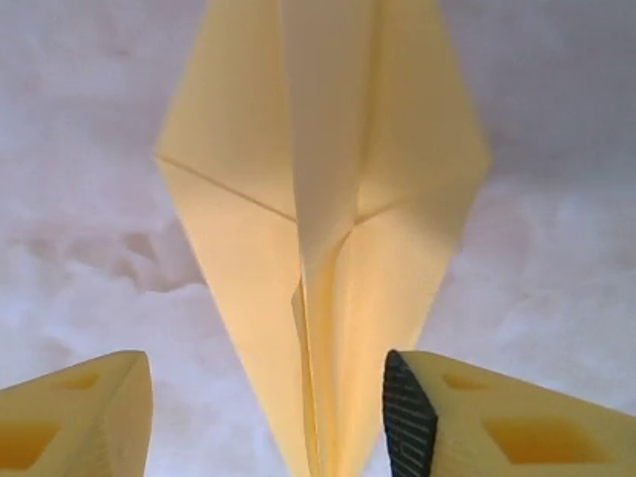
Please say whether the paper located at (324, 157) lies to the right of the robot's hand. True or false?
True.
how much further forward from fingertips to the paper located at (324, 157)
11.8 cm.
